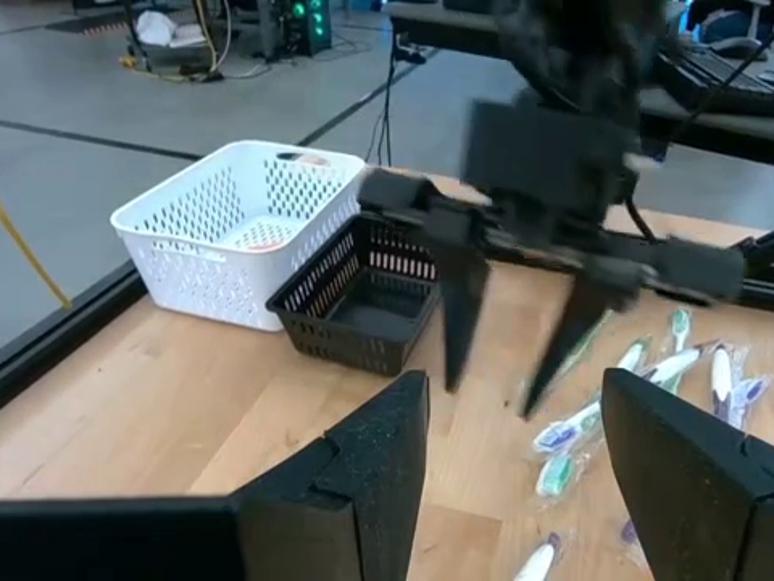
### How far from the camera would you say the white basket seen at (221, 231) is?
about 20.7 inches

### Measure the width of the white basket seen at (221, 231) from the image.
about 6.1 inches

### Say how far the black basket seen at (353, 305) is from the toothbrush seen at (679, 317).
about 11.6 inches

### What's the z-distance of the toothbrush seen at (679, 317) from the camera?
about 18.6 inches

